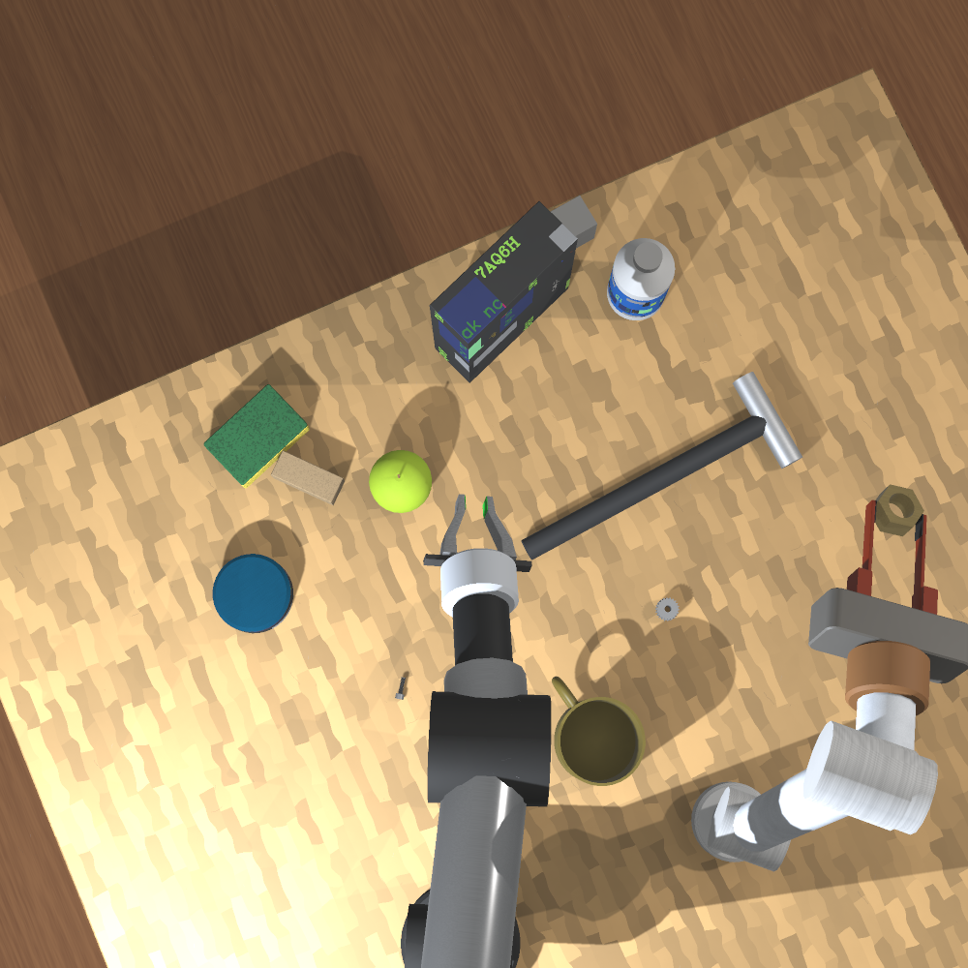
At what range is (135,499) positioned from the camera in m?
1.790

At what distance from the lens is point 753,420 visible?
1.779 m

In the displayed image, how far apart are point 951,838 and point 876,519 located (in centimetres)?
48.1

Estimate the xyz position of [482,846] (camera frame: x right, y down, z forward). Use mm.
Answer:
(-1, 303, 1341)

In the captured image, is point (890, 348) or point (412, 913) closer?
point (412, 913)

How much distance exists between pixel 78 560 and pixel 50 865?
0.950m

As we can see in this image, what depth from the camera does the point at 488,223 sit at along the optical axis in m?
2.698

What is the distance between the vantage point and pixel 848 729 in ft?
4.008

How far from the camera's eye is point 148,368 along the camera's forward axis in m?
2.661

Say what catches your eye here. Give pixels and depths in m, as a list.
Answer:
- gear [662, 611]: 1.757 m
- can [253, 593]: 1.739 m

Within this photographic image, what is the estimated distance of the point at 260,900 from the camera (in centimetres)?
172.5

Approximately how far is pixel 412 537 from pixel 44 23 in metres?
1.454

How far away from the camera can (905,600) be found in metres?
1.773

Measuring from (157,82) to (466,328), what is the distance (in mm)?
1343

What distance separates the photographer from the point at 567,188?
8.882 feet

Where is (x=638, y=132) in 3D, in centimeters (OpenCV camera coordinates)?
(26.2, -59.6, 272.2)

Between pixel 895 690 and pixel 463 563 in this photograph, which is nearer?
pixel 895 690

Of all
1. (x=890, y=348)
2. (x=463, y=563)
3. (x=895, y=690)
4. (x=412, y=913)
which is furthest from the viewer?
(x=890, y=348)
